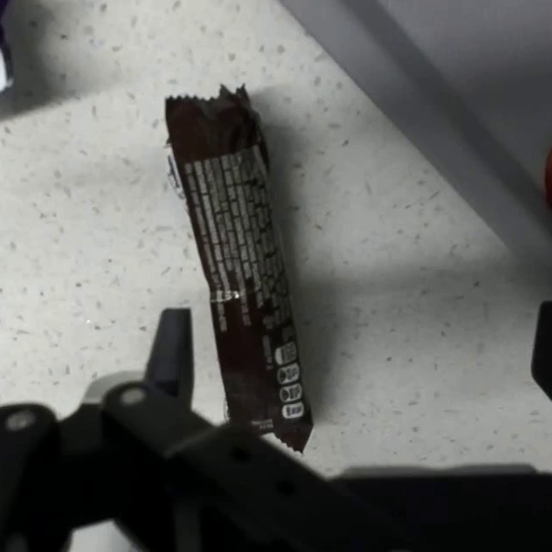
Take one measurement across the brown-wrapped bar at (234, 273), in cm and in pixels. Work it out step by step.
True span ≈ 2.6 cm
Edge pixels: (205, 278), (284, 265)
Apparent span = √((284 - 205)² + (278 - 265)²) = 80 px
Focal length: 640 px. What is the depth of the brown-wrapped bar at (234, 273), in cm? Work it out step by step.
Depth = focal length · true span / apparent span = 640 · 2.6 / 80 = 20.8 cm
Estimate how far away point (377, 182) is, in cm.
21.9
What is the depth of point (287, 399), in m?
0.226
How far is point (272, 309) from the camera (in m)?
0.209
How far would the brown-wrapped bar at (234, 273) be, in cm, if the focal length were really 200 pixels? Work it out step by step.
Depth = focal length · true span / apparent span = 200 · 2.6 / 80 = 6.5 cm
